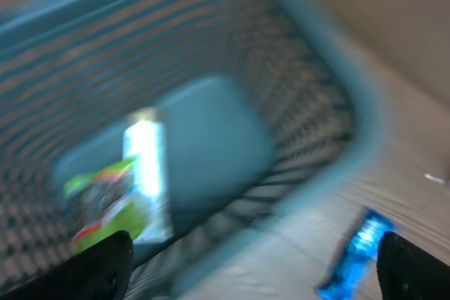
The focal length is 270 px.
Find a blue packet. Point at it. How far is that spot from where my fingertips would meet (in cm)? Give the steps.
Where the fingertips would meet: pixel (249, 246), depth ≈ 9.5 cm
Blue packet: pixel (359, 254), depth ≈ 48.0 cm
Ahead = object depth - fingertip depth = 48.0 - 9.5 = 38.5 cm
Right of the fingertips ≈ 19.3 cm
Down from the fingertips ≈ 15.1 cm
Distance = √(ahead² + right² + down²) = √(38.5² + 19.3² + 15.1²) = 45.6 cm
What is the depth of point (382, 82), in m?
0.607
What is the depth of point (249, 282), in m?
0.478
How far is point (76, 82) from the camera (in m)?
0.351
